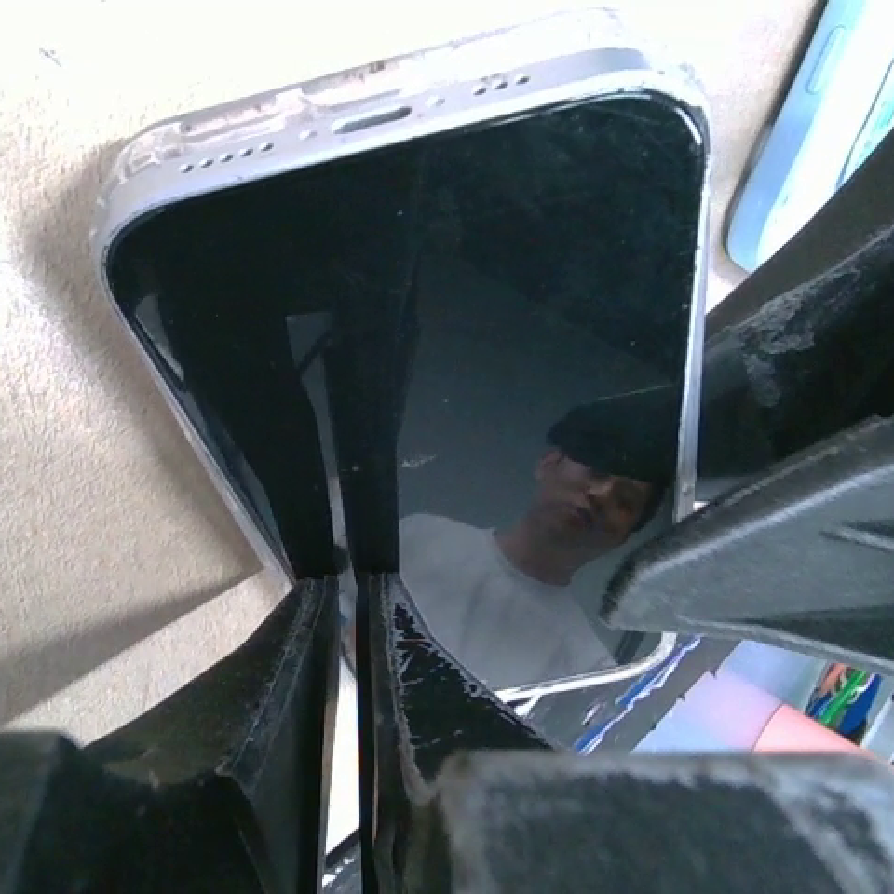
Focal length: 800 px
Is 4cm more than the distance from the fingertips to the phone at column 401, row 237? no
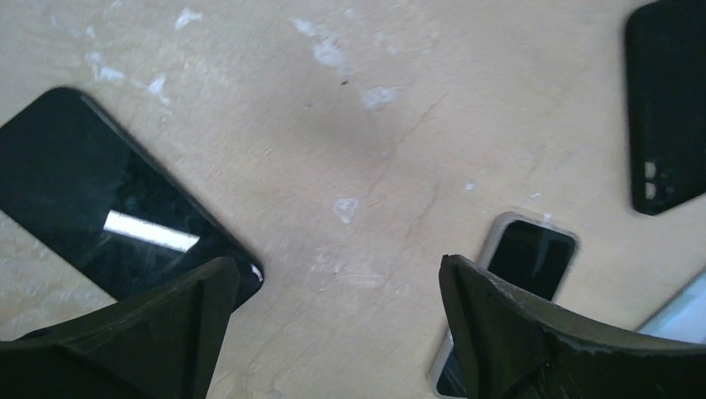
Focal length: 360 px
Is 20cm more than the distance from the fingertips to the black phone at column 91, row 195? yes
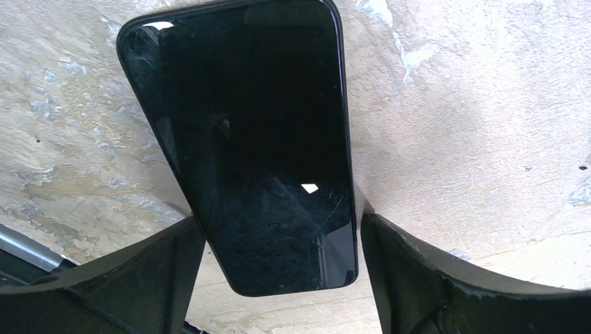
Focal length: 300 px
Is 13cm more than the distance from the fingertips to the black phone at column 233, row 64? yes
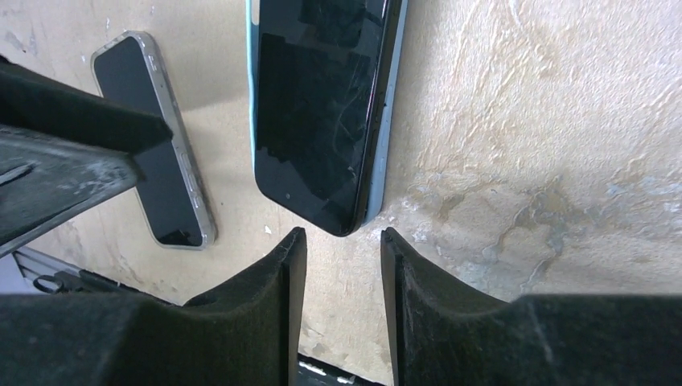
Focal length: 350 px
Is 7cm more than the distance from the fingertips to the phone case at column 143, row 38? no
